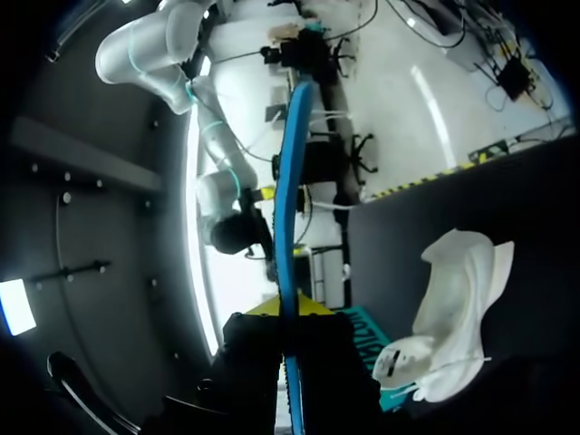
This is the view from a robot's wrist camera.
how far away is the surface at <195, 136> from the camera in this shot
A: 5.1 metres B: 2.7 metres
B
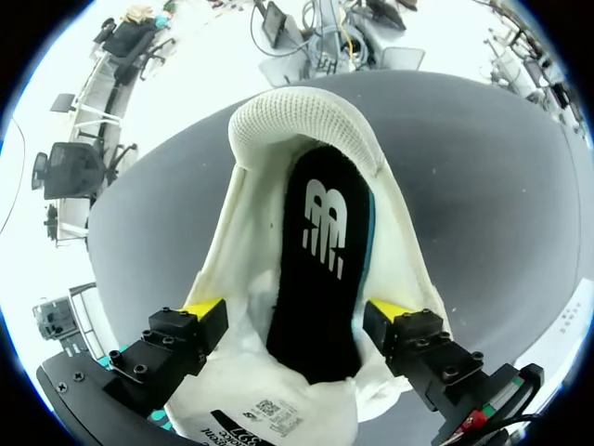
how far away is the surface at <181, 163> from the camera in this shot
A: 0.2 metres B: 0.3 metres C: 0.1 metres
A
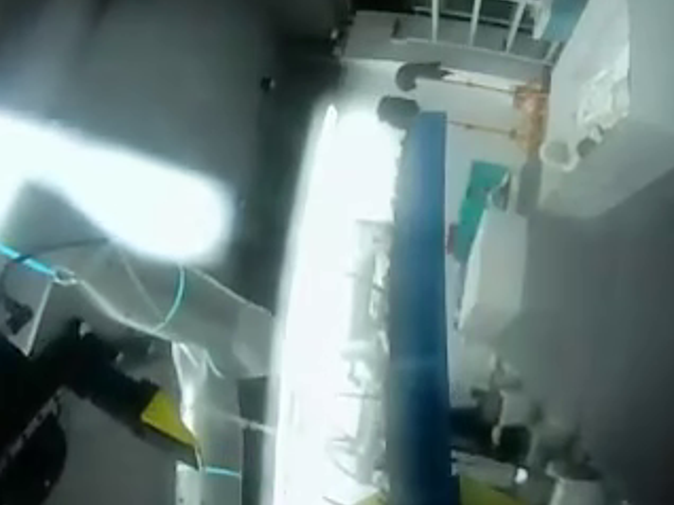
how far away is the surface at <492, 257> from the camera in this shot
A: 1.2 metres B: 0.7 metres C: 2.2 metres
A
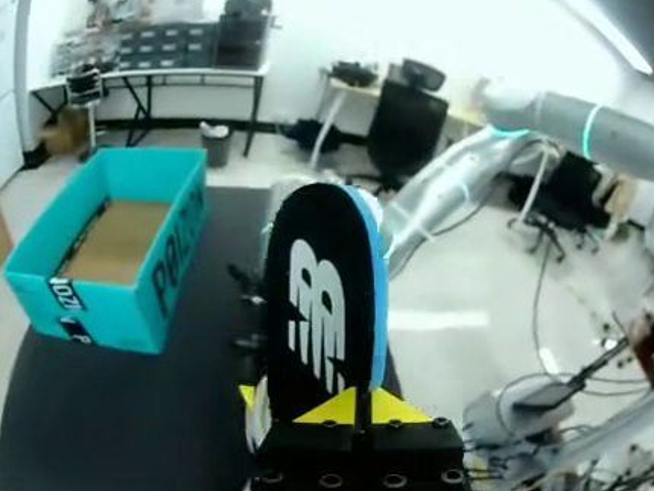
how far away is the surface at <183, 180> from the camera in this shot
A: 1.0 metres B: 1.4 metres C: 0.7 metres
C
